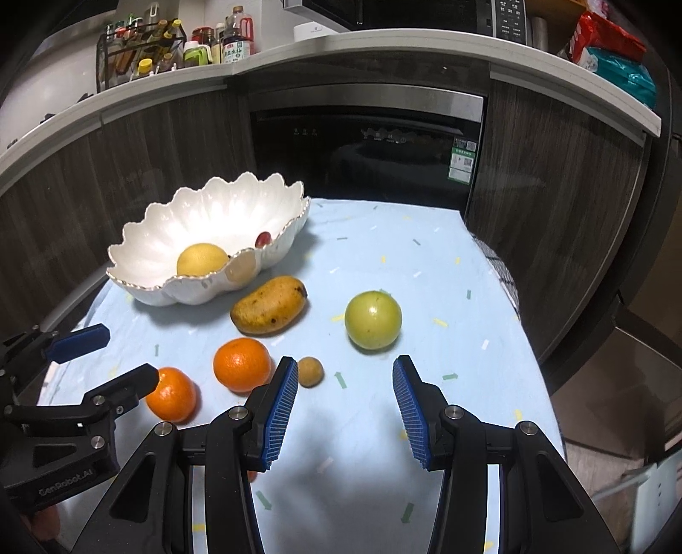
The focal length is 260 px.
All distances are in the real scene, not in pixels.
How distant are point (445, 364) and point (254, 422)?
17.6 centimetres

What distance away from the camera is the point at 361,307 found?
0.206 metres

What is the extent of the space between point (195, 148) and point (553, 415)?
82.5 cm

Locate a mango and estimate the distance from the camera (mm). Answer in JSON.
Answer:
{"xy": [270, 310], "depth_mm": 223}

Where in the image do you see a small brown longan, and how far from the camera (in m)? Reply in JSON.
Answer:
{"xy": [310, 372], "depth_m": 0.192}

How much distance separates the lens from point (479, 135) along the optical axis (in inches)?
13.78

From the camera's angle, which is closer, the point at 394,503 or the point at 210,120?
the point at 394,503

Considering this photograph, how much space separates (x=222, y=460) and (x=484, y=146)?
51.0cm

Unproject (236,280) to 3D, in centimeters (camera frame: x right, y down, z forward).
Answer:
(-10.2, -1.3, 23.4)

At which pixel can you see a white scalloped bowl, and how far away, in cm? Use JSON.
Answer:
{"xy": [141, 252], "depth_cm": 29.4}

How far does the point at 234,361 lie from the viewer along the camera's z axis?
176 millimetres

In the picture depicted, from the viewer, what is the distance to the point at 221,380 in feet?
0.579

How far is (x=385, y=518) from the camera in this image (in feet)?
0.395

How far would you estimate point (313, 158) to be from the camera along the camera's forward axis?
22.42 inches

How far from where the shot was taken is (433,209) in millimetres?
411

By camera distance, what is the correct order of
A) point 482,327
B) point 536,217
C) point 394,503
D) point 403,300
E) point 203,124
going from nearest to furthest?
point 394,503 < point 482,327 < point 403,300 < point 536,217 < point 203,124

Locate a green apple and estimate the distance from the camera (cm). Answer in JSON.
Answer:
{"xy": [373, 320], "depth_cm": 20.0}

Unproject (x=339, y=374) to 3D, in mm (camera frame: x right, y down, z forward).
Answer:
(-4, 65, 207)

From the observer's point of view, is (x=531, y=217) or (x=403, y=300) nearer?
(x=403, y=300)

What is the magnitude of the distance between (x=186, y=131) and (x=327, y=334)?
629mm

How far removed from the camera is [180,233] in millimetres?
355
